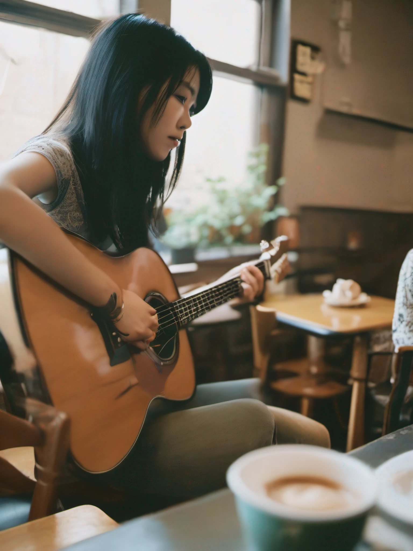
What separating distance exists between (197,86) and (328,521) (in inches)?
32.1

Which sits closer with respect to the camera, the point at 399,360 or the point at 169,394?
the point at 169,394

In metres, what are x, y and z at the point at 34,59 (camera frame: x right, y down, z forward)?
(-0.40, -0.51, 0.91)

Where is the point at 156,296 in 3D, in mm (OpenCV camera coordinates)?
(-106, 45, 814)

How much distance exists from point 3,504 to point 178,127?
2.50 feet

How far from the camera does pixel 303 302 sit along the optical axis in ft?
5.31

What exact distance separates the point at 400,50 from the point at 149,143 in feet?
3.89

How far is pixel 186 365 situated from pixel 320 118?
123 centimetres

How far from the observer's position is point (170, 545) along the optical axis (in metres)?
0.31

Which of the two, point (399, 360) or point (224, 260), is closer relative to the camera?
point (399, 360)

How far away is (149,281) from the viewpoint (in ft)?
2.66

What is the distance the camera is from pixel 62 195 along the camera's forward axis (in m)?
0.69

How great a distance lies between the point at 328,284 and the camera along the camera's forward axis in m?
1.75

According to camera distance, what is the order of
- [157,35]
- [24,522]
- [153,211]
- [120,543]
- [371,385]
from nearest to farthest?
[120,543] → [24,522] → [157,35] → [153,211] → [371,385]

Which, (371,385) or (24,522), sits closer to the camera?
(24,522)

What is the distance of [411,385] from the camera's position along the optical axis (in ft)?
3.36

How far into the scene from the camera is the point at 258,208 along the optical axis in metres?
1.66

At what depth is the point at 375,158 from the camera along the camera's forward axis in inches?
61.9

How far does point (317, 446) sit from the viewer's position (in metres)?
0.88

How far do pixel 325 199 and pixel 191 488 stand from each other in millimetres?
1353

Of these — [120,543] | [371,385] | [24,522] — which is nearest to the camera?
[120,543]

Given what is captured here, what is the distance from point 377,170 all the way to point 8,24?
1.36 metres

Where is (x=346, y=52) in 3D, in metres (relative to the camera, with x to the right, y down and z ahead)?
(0.54, -0.86, 1.49)
